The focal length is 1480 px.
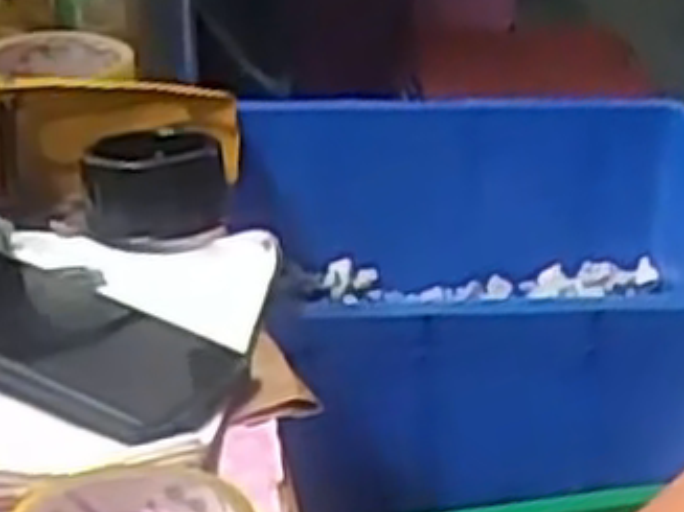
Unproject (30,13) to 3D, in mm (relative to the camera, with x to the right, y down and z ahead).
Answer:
(-204, -159, 1000)

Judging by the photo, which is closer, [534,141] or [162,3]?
[162,3]

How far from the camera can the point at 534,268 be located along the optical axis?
1610 millimetres

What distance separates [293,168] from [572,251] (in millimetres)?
341

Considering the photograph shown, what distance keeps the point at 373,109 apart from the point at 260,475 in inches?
37.67

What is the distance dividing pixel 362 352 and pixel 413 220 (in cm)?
47.6

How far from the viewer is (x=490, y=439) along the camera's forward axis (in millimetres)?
1166

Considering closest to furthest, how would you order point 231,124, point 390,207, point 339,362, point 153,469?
point 153,469 → point 231,124 → point 339,362 → point 390,207

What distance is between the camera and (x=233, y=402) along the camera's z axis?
0.636 m

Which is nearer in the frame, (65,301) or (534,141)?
(65,301)

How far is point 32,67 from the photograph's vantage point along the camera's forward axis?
92.2 cm

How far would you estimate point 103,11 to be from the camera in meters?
0.962

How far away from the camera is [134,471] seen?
570mm

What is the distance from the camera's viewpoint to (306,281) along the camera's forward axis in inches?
59.59

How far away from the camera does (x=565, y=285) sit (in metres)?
1.610

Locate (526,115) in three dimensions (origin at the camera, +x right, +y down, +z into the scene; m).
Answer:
(0.191, -0.145, 1.536)

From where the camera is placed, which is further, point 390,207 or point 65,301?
point 390,207

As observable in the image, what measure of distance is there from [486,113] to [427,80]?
103.3 cm

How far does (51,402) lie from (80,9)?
0.403 meters

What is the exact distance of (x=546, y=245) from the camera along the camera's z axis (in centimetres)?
160.5

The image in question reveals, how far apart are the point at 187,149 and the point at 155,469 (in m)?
0.277

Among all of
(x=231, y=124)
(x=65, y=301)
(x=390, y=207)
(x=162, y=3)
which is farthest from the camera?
(x=390, y=207)

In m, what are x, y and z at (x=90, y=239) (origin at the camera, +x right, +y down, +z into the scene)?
(-0.129, -0.008, 0.773)
